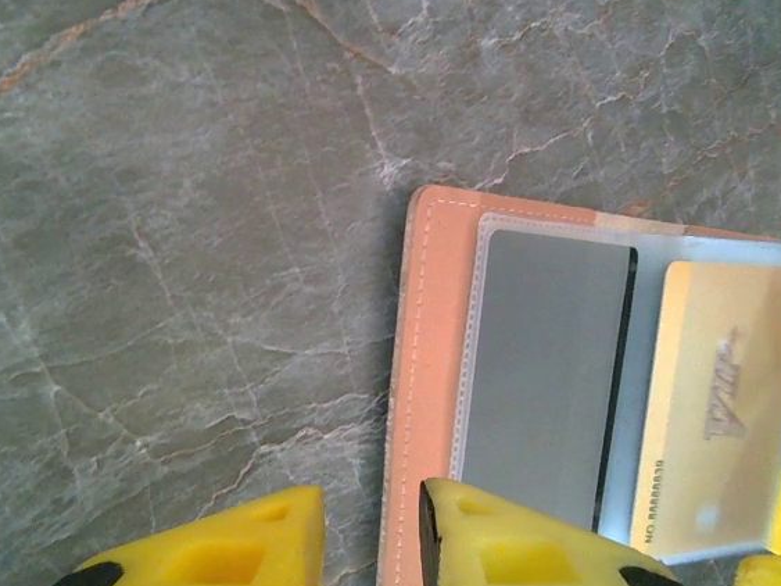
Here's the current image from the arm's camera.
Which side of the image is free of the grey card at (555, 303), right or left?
left
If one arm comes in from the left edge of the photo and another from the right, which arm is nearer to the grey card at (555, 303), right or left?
right
